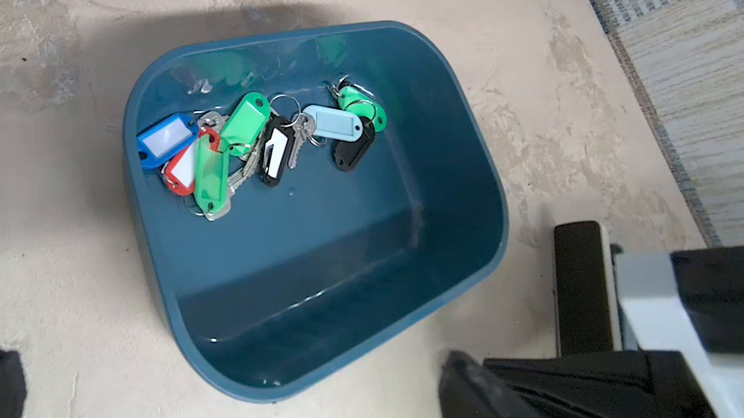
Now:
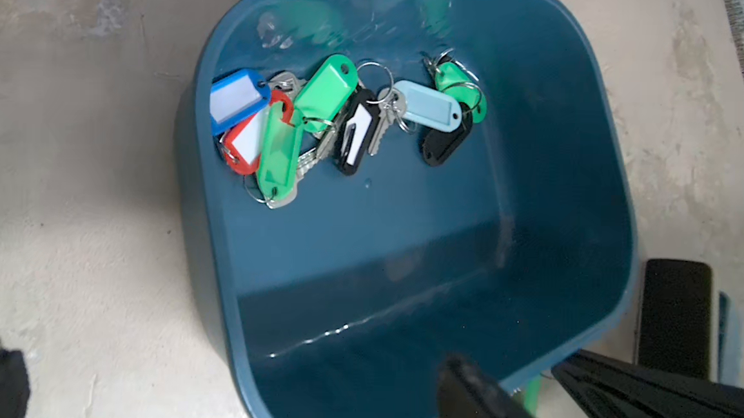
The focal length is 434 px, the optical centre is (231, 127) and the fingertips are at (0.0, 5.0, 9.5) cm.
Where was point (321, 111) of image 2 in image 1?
[243, 138]
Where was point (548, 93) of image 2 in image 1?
[428, 101]
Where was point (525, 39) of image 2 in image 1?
[401, 60]
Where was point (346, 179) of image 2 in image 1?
[271, 189]
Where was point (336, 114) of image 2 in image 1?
[255, 139]
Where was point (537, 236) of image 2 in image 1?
[440, 218]
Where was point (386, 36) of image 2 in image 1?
[290, 71]
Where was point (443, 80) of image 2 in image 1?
[344, 100]
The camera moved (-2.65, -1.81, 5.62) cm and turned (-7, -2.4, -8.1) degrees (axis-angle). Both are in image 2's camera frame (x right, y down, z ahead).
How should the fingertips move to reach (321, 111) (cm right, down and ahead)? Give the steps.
Match in image 1: (243, 138)
Lens distortion: small
With the camera's turn undone = (243, 138) rotated by (7, 2.4, 8.1) degrees = (263, 88)
Shift in x = 263 − 321 = -58 px
Pixels from centre = 263 − 231 = 32 px
Depth = (focal length × move right − pixels from centre × move ahead) / shift = (434 × (-2.65) − 32 × 5.62) / (-58) = (-1150.1 − 179.84) / (-58) = -1329.94 / (-58) = 22.9 cm
Right of the camera = (x − centre x) × depth / focal length = (321 − 231) × 22.9 / 434 = 4.7 cm
Down from the camera = (y − centre y) × depth / focal length = (111 − 127) × 22.9 / 434 = -0.8 cm
Offset = (right, down, depth) − fingertips = (4.7, -0.8, 22.9) − (0.0, 5.0, 9.5) = (4.7, -5.8, 13.4) cm
Is that point where the fingertips would close? no
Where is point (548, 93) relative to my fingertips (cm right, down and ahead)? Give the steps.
Match in image 1: (428, 101)
Lens distortion: small
With the camera's turn undone = (428, 101) rotated by (7, 2.4, 8.1) degrees = (458, 77)
Shift in x = 458 − 548 = -90 px
Pixels from centre = 458 − 231 = 227 px
Depth = (focal length × move right − pixels from centre × move ahead) / shift = (434 × (-2.65) − 227 × 5.62) / (-90) = (-1150.1 − 1275.74) / (-90) = -2425.84 / (-90) = 27.0 cm
Right of the camera = (x − centre x) × depth / focal length = (548 − 231) × 27.0 / 434 = 19.7 cm
Down from the camera = (y − centre y) × depth / focal length = (93 − 127) × 27.0 / 434 = -2.1 cm
Offset = (right, down, depth) − fingertips = (19.7, -2.1, 27.0) − (0.0, 5.0, 9.5) = (19.7, -7.1, 17.5) cm
Is that point where the fingertips would close? no
